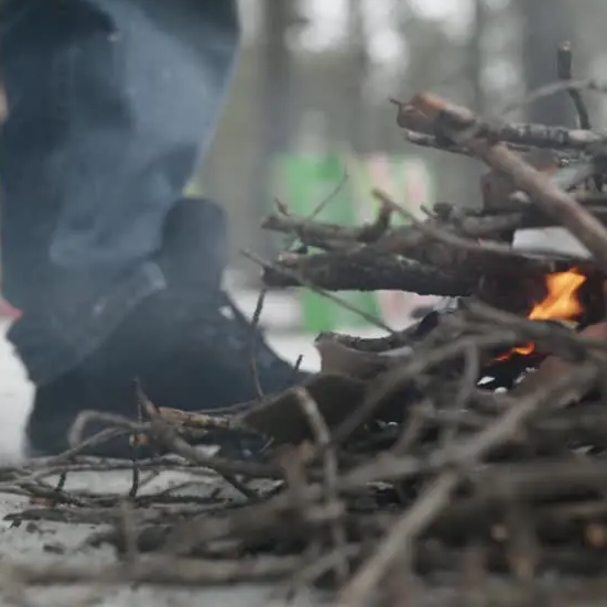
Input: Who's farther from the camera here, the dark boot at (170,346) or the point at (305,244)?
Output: Of the dark boot at (170,346) and the point at (305,244), the one sitting further away is the dark boot at (170,346).
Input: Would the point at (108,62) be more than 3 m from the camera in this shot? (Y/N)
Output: N
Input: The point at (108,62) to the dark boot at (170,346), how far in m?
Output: The vector from the point at (108,62) to the dark boot at (170,346) has a length of 0.28 m.
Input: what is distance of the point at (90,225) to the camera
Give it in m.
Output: The range from the camera to the point at (90,225) is 1.70 m.
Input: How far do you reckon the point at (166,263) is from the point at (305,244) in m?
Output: A string stretched from the point at (166,263) to the point at (305,244) would measure 0.49 m.
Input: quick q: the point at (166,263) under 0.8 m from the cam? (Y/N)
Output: N
